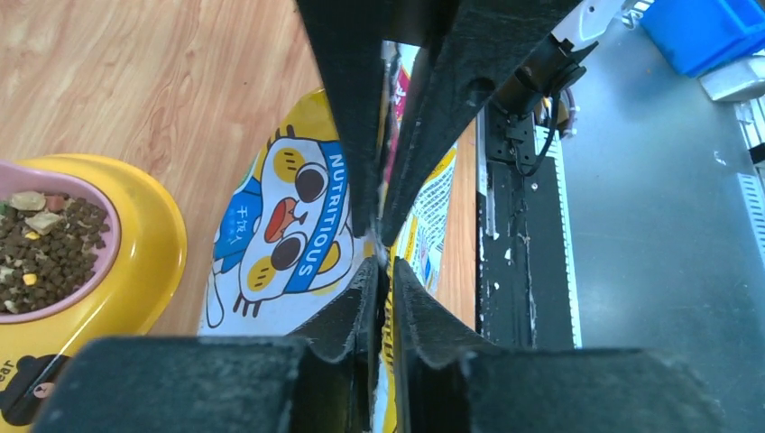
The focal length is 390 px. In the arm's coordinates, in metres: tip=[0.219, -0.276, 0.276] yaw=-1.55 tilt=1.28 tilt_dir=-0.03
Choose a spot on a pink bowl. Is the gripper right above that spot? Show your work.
Pink bowl: pixel (23, 179)
Where the gripper would land: (331, 335)
Gap right in the picture ≈ -0.277 m
Gap up in the picture ≈ 0.113 m
Picture right, in the arm's axes = (cos(yaw), sin(yaw)) = (cos(-1.55), sin(-1.55)) = (0.021, -1.000)
Picture up, in the arm's axes = (-sin(yaw), cos(yaw)) = (1.000, 0.021)
Move = gap right × picture right + gap up × picture up = -0.277 × (0.021, -1.000) + 0.113 × (1.000, 0.021) = (0.107, 0.279) m
New position = tip + move = (0.219, -0.276) + (0.107, 0.279) = (0.326, 0.003) m
Distance to move = √(0.107² + 0.279²) = 0.299 m
Lined up (within 0.02 m)? 0.299 ≥ 0.02, so no
